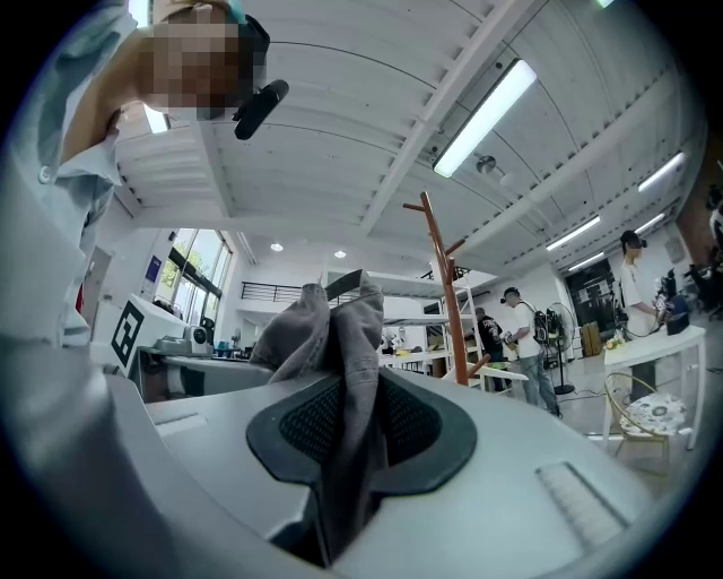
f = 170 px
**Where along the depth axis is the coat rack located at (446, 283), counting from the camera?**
Estimated at 516 mm.

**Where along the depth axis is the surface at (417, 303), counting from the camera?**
Estimated at 4821 mm.

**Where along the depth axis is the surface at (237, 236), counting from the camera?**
Estimated at 5551 mm.

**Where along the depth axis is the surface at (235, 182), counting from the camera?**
Estimated at 1650 mm.

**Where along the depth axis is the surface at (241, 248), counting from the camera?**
Estimated at 6280 mm.

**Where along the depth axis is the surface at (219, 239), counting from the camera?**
Estimated at 5192 mm.

